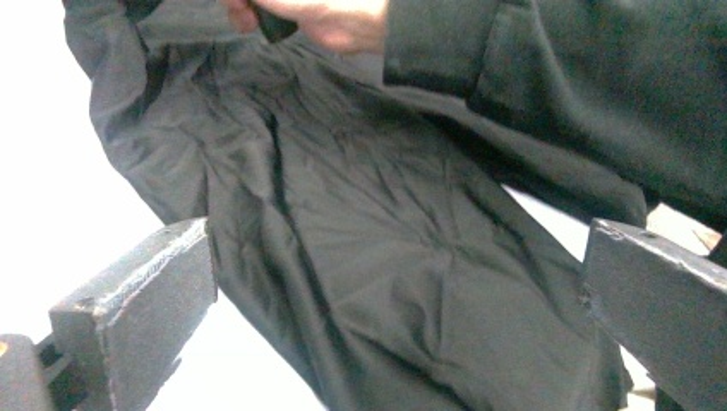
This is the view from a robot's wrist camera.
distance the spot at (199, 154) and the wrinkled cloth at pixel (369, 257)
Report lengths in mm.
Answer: 116 millimeters.
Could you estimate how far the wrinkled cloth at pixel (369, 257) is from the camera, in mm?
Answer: 191 millimeters.
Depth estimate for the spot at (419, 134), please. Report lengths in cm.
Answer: 27.9 centimeters.
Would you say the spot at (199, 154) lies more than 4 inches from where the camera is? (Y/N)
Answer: Y.
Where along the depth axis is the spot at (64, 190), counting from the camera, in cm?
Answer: 18.1 centimeters.
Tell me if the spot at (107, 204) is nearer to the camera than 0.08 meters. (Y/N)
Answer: N.
